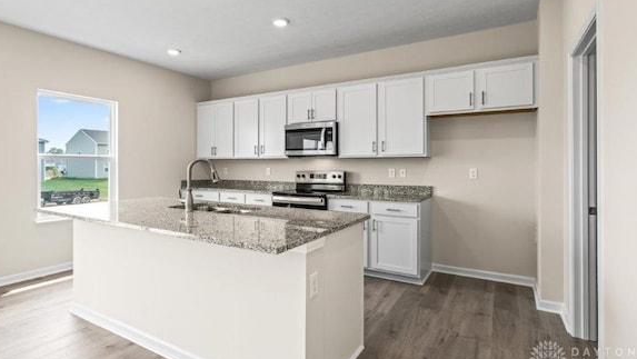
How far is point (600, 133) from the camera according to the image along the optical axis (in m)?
1.79

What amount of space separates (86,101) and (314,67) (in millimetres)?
2886

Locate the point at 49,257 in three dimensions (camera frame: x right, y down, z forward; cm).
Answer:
(-299, 86, 378)

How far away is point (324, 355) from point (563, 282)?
223cm

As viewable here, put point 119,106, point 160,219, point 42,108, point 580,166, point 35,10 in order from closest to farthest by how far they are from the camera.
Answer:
point 160,219 → point 580,166 → point 35,10 → point 42,108 → point 119,106

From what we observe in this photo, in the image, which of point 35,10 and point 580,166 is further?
point 35,10

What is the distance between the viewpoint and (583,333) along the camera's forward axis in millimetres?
2526

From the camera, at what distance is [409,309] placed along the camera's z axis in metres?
2.99

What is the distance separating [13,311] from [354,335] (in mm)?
2781

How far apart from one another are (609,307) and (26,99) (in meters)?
4.97

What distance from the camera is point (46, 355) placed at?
218 cm

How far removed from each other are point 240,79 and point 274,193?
2158mm

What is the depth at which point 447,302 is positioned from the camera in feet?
10.3

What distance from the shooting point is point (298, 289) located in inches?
67.6

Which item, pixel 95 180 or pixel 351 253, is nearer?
pixel 351 253

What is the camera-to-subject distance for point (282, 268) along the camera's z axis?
1765 millimetres

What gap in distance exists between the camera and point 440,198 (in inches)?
157

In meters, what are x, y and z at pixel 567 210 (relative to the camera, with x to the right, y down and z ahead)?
(1.85, 0.23, 2.68)

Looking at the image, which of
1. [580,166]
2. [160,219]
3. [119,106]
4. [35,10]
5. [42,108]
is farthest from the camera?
[119,106]

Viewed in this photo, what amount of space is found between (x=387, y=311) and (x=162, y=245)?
1.86 m

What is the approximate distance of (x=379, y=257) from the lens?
376cm

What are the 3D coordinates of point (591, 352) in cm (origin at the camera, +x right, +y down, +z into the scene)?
(176, 112, 235)

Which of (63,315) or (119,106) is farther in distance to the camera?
(119,106)
